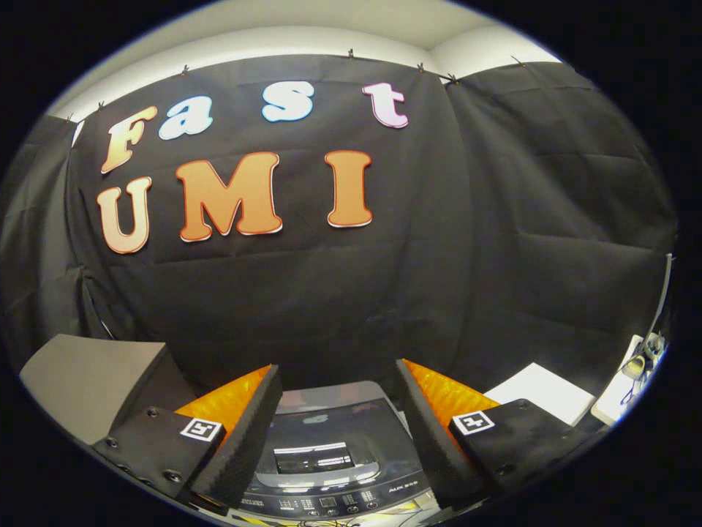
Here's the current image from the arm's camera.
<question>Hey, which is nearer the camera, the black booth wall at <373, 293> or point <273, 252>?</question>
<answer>point <273, 252></answer>
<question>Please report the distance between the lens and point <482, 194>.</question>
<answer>88.3 centimeters</answer>
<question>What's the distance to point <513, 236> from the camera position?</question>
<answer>80.4 centimeters</answer>
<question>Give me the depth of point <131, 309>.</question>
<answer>70.3 centimeters</answer>
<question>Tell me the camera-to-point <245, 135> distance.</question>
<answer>68.1 centimeters</answer>
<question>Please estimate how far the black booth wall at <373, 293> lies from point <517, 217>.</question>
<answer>69.6 centimeters</answer>
